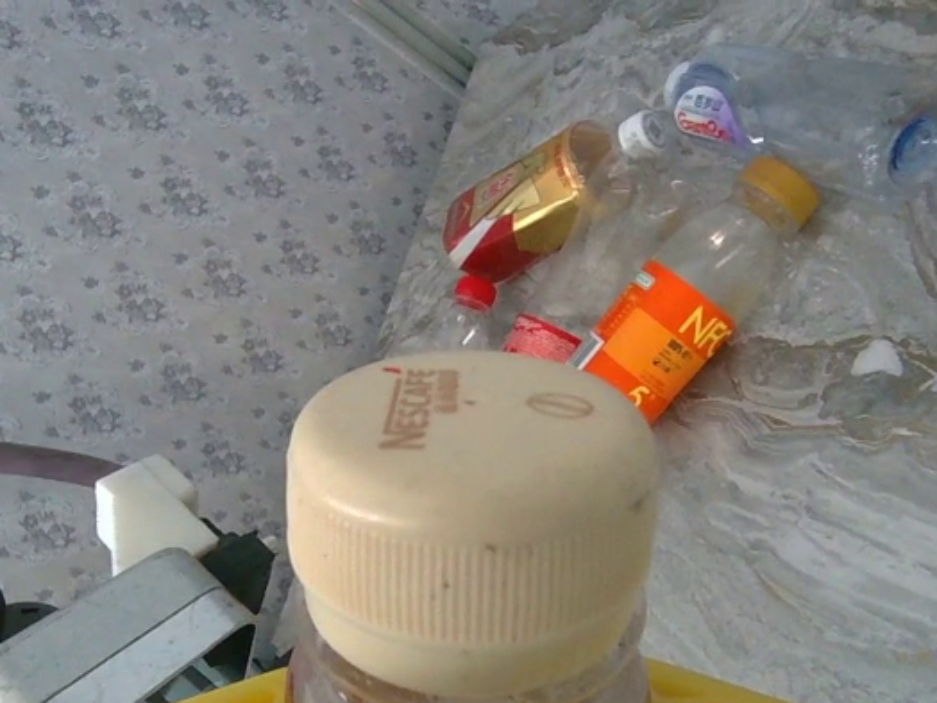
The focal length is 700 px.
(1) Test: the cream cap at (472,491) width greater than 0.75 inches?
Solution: Yes.
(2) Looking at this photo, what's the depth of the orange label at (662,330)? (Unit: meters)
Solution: Approximately 0.349 meters.
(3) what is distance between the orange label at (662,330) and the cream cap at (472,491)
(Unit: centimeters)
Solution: Approximately 31.6 centimeters.
